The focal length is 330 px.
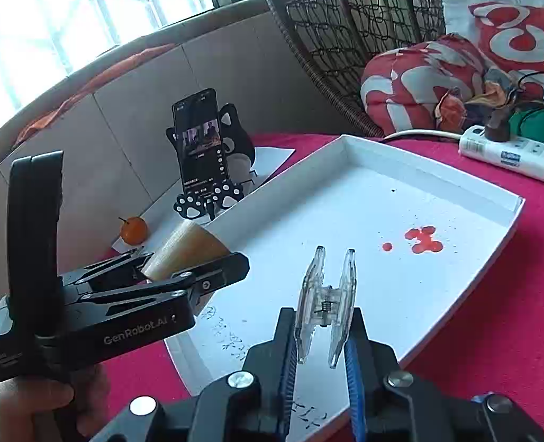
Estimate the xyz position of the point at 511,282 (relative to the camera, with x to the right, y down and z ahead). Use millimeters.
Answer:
(196, 51, 212)

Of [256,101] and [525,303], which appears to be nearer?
[525,303]

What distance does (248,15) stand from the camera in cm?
65.2

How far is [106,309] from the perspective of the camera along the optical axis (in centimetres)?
14.1

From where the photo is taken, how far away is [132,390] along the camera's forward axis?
0.917 feet

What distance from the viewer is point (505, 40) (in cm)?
50.9

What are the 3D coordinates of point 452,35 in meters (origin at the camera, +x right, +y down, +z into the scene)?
(0.403, -0.444, 0.587)

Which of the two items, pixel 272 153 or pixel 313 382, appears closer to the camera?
pixel 313 382

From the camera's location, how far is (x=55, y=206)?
13.0 cm

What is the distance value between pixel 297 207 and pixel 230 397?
0.34m

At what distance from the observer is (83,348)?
0.406ft

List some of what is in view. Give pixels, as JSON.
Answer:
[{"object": "clear plastic clip", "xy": [327, 306]}]

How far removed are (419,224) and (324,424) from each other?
21.8 centimetres

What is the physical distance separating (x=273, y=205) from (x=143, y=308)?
272 mm

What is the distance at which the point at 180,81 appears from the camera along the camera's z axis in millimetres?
565

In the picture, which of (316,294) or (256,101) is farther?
(256,101)

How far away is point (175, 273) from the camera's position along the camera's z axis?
0.628ft

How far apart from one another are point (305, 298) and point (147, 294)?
10.0cm
